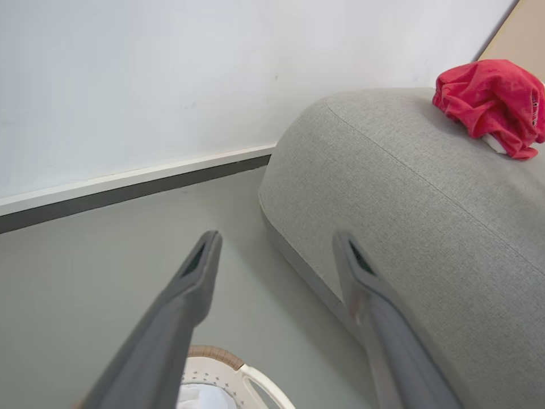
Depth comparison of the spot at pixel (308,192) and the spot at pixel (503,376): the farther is the spot at pixel (308,192).
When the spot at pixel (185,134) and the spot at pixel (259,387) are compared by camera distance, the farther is the spot at pixel (185,134).
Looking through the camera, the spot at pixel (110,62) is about 40 cm away.
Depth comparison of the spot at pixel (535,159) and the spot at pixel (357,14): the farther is the spot at pixel (357,14).
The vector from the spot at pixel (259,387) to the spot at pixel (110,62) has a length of 47 cm.
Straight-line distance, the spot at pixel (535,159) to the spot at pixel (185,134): 59 cm.
